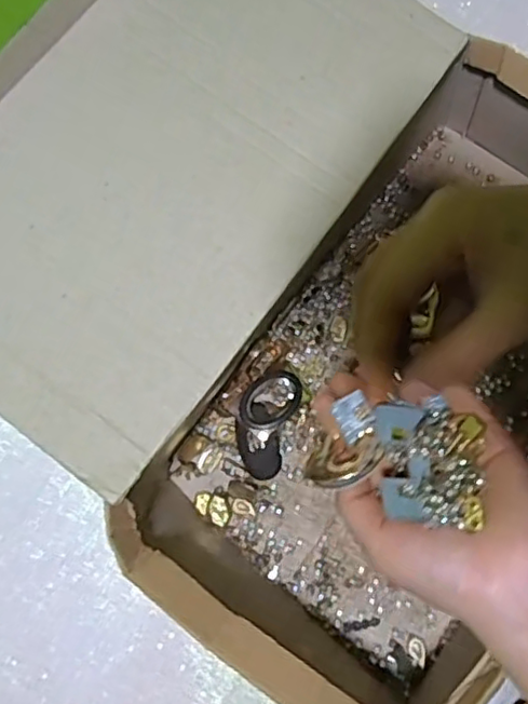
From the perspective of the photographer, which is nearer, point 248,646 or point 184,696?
point 248,646

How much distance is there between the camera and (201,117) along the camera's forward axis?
0.362 metres

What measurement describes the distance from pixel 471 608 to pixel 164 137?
27.8 centimetres

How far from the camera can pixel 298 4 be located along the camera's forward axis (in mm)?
358

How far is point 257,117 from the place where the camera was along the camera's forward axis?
1.178 ft

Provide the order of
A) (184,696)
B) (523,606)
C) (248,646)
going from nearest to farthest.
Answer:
(523,606)
(248,646)
(184,696)

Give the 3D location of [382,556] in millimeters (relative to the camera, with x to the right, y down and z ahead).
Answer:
(54, 86, 296)

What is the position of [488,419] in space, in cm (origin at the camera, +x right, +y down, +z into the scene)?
(10.6, 3.0, 30.1)

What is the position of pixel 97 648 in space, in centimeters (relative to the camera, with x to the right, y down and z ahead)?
(-9.4, 17.3, 44.8)

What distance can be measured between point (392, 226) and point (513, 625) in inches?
10.54

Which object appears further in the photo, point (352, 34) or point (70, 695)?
point (70, 695)

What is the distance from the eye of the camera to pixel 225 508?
1.433 ft

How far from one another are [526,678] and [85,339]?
0.254m

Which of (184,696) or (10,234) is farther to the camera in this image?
(184,696)

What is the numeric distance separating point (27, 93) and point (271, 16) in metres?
0.143

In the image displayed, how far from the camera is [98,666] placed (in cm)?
44.8

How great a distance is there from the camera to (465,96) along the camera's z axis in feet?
1.309

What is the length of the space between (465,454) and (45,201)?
254 mm

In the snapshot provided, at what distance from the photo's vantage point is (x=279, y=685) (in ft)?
1.058

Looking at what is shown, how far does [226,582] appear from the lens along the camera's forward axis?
15.45 inches

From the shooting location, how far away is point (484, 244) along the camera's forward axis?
21.9 cm

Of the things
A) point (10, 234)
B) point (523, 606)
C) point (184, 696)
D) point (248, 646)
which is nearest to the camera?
point (523, 606)

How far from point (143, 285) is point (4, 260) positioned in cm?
7.3
